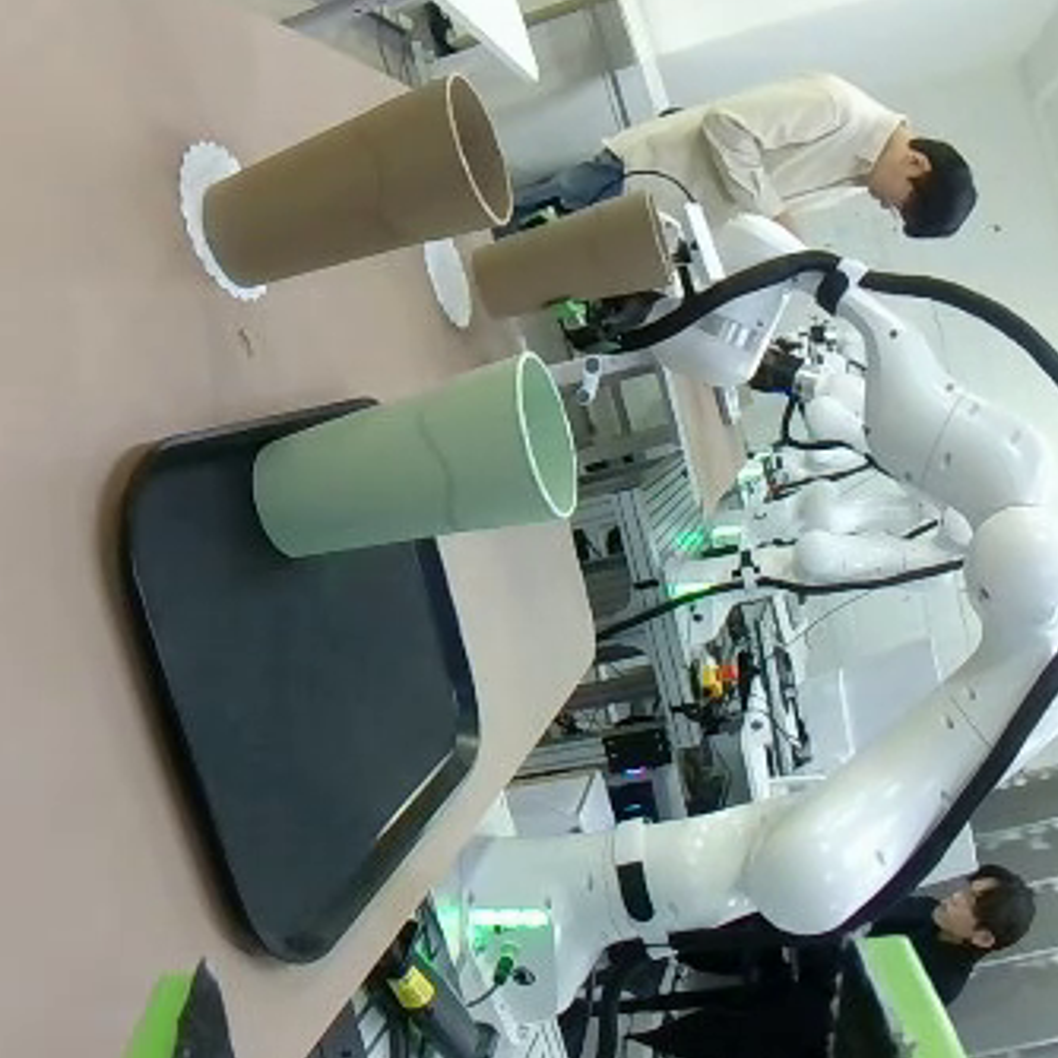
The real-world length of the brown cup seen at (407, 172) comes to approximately 167 millimetres.
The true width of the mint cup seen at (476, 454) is 68 millimetres.
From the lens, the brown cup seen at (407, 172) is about 559 millimetres away.
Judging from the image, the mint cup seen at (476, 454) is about 170 millimetres long.
